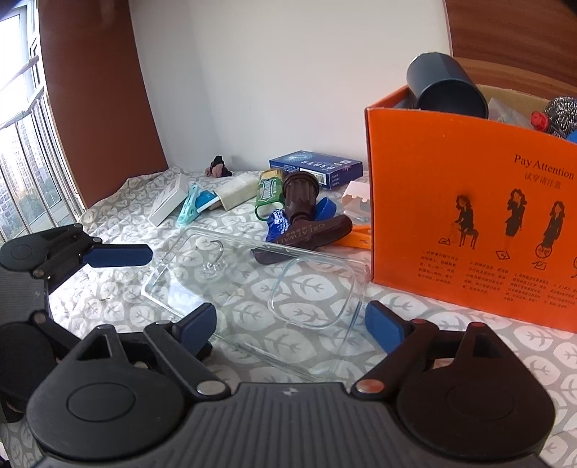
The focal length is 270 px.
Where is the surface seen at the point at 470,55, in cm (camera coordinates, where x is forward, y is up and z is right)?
(17.1, 19.1, 17.9)

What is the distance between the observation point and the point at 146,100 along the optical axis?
14.25 inches

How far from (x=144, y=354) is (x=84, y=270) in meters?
0.22

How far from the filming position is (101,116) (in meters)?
0.29

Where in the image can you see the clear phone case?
(252, 288)

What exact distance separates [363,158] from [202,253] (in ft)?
0.70

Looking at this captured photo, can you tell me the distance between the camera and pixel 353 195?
197mm

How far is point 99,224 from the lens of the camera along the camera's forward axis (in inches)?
12.60

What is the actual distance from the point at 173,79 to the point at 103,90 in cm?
11.6

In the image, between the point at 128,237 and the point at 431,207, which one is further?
the point at 128,237

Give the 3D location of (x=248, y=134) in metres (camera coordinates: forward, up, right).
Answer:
(0.345, 0.153, -0.061)

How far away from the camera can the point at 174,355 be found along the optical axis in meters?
0.07

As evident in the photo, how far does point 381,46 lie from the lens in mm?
214

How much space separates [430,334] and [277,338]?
0.245ft

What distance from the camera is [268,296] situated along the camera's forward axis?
0.490ft

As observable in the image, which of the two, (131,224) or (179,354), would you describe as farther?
(131,224)

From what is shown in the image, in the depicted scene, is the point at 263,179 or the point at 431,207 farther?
the point at 263,179

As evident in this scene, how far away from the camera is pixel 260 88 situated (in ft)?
0.97
